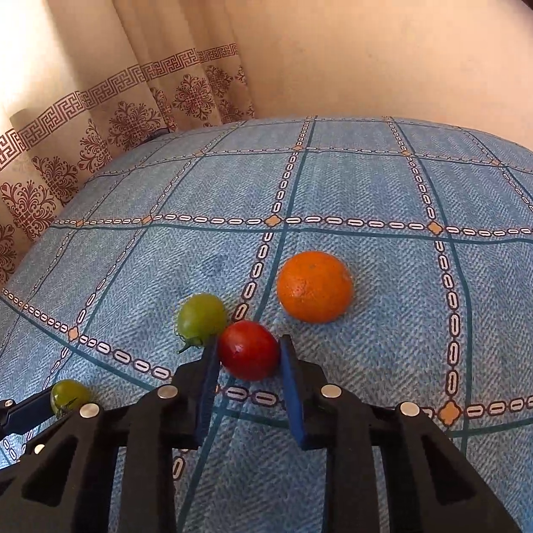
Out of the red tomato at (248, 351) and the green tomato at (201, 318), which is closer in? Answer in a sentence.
Looking at the red tomato at (248, 351) and the green tomato at (201, 318), the camera sits closer to the red tomato.
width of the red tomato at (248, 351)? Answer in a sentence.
From the image, the width of the red tomato at (248, 351) is estimated at 3.0 cm.
